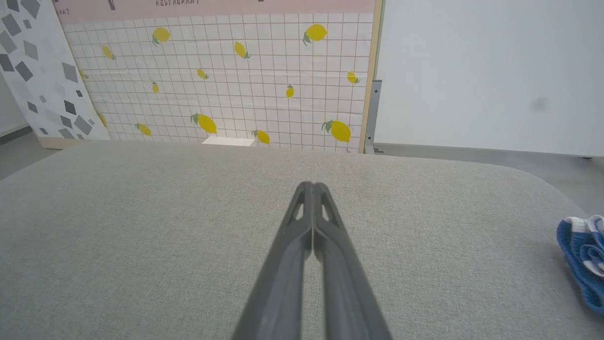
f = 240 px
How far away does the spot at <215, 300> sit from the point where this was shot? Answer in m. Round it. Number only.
0.24
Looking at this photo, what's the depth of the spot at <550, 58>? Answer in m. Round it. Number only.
0.87
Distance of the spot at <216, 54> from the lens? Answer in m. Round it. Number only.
0.91
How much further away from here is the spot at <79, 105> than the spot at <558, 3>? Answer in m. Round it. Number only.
0.37
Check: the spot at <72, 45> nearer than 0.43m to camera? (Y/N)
N
